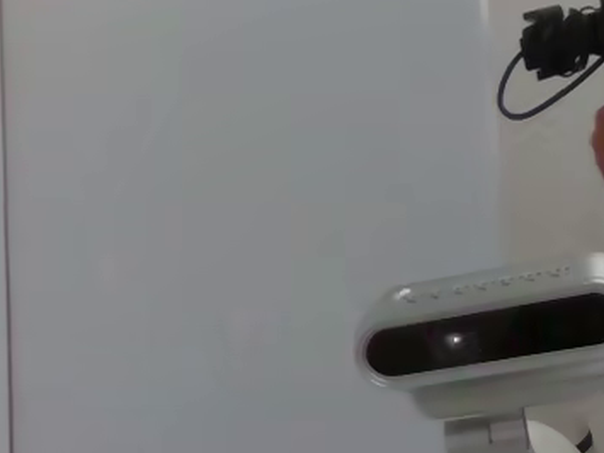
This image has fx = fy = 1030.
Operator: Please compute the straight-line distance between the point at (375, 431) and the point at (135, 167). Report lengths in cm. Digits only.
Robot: 28.2
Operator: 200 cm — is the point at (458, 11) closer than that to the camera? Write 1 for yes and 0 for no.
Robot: 1
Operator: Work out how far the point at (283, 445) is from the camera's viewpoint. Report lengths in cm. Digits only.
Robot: 76.6
